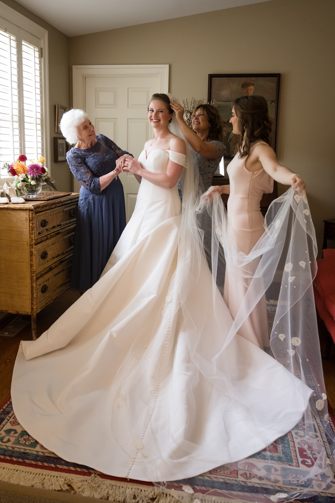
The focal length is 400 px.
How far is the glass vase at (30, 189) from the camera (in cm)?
303.5
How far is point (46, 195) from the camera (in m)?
3.125
